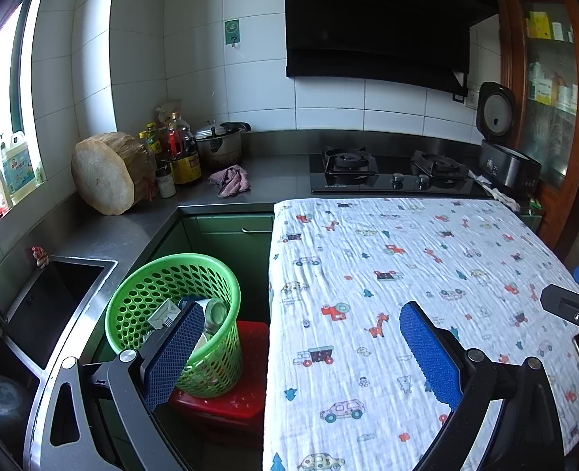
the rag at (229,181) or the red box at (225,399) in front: the red box
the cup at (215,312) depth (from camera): 44.5 cm
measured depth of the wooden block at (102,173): 62.4 cm
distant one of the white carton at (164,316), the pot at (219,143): the pot
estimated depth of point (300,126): 107.7 cm
